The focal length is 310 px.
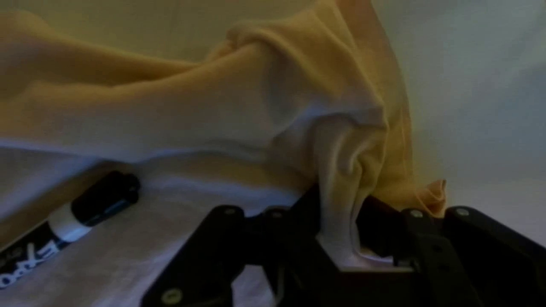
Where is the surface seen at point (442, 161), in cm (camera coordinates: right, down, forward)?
(9.1, 0.4, 16.9)

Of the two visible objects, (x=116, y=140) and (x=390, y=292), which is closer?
(x=390, y=292)

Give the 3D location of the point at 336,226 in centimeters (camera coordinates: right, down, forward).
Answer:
(2.8, 3.3, 14.2)

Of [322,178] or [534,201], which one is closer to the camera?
[322,178]

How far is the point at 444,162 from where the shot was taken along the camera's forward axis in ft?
0.556

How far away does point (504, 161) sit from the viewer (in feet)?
0.567

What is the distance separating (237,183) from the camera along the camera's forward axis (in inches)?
6.24

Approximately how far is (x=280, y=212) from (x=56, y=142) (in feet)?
0.379

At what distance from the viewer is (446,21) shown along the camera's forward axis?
6.22 inches

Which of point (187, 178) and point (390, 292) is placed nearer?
point (390, 292)

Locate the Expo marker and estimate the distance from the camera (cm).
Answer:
[68, 226], 15.5 cm

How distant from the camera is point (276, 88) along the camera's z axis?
14.7cm

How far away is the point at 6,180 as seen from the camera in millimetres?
161

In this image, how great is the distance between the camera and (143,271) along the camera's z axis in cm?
16.6

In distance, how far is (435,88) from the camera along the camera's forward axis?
0.534ft

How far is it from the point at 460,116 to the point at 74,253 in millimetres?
219

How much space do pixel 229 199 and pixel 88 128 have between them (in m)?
0.076

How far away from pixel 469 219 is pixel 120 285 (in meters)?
0.169
